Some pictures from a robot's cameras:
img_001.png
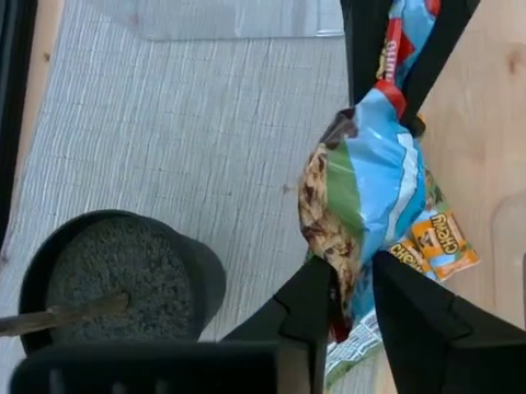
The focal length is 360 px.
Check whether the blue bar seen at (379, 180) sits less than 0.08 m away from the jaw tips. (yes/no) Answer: Yes.
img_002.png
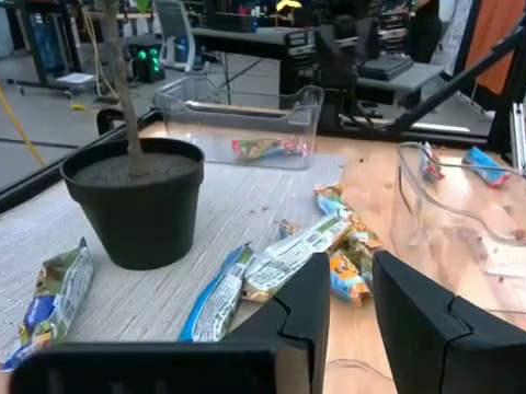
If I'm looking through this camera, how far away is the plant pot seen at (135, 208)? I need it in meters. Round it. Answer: 0.29 m.
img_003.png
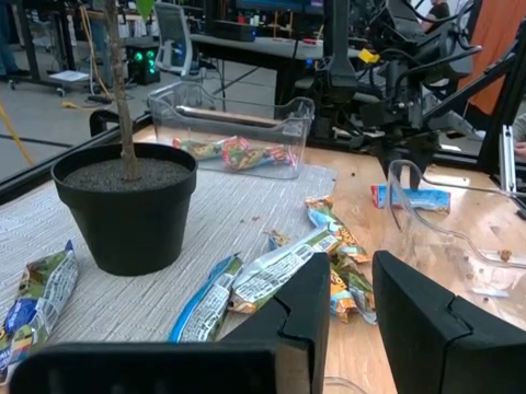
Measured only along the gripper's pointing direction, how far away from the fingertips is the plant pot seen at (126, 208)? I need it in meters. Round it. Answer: 0.17 m.
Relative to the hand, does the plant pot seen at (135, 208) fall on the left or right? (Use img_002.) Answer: Left.
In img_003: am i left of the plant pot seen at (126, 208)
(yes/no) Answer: No.
